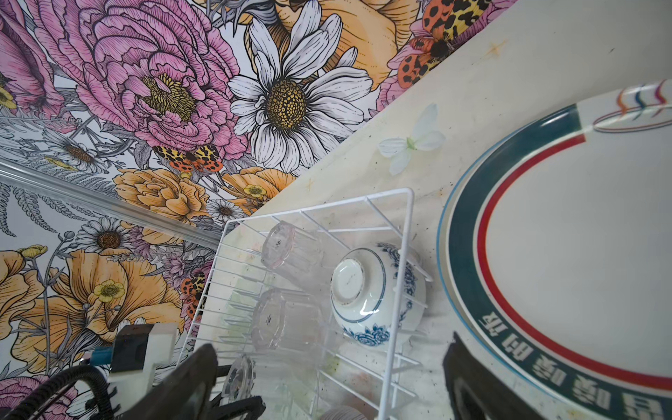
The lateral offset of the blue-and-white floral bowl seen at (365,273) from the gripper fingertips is 0.038 meters to the right.
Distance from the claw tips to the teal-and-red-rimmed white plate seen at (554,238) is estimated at 0.198 meters.
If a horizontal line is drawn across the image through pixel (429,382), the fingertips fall above it.
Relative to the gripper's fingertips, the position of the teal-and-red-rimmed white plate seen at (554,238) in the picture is higher.
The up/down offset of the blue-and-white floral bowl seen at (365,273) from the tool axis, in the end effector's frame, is 0.061 meters down.
